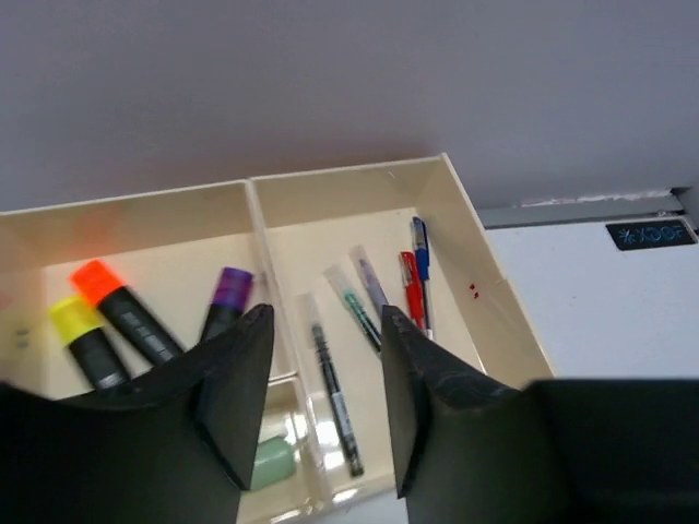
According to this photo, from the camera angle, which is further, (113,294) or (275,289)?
(113,294)

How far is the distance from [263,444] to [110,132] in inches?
9.17

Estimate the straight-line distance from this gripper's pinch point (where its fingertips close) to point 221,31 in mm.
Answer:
183

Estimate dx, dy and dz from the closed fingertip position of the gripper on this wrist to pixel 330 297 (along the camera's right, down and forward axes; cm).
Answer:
(-0.4, 0.9, 21.0)

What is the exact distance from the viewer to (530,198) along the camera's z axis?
0.48 m

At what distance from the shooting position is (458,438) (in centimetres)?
5.1

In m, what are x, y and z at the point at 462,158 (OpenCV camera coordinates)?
(0.111, -0.098, 0.393)

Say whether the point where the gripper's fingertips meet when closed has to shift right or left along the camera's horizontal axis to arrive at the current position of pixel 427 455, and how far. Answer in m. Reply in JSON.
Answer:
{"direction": "right", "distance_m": 0.019}

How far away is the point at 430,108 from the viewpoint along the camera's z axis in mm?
327

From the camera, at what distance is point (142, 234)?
335 millimetres

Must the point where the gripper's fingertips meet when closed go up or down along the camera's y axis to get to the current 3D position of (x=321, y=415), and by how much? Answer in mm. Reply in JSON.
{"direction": "down", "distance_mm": 93}

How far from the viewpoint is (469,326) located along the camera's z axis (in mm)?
365

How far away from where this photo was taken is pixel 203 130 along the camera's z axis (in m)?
0.30

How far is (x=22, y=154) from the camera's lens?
286 mm

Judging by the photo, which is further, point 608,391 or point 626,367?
point 626,367

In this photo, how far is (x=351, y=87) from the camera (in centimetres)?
29.3

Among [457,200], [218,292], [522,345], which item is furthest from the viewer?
[457,200]

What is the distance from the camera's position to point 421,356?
0.10 meters

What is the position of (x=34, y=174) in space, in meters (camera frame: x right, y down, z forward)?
(-0.219, -0.066, 0.303)

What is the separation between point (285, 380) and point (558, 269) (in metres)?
0.30

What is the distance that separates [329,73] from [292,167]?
97 millimetres

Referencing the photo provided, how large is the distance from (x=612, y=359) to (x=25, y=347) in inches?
18.21

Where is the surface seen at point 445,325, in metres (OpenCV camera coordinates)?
(0.089, 0.051, 0.367)

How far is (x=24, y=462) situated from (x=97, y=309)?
1.012 feet

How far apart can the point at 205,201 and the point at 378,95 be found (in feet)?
0.49

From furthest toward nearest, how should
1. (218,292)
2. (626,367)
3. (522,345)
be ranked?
(626,367)
(218,292)
(522,345)

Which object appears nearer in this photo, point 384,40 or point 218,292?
point 384,40
